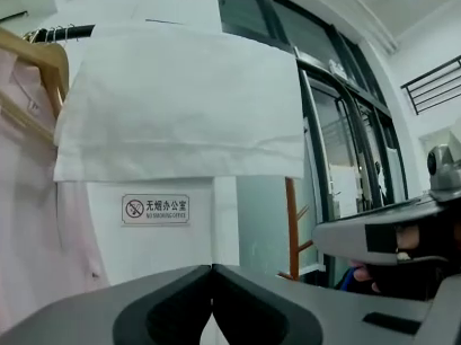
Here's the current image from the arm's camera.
[request] From end to end, how long is the small white no-smoking sign @ (157,209)?
[reply] 24.9 cm.
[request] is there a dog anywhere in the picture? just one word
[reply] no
[request] Set the gripper width for the small white no-smoking sign @ (157,209): how wide is it?
[reply] 11.2 cm.
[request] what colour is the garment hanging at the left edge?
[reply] it's a pale pink.
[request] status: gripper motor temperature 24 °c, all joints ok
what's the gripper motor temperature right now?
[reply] 24 °c
[request] i need the depth for the small white no-smoking sign @ (157,209)
[reply] 60.7 cm.
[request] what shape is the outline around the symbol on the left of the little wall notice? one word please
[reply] circle
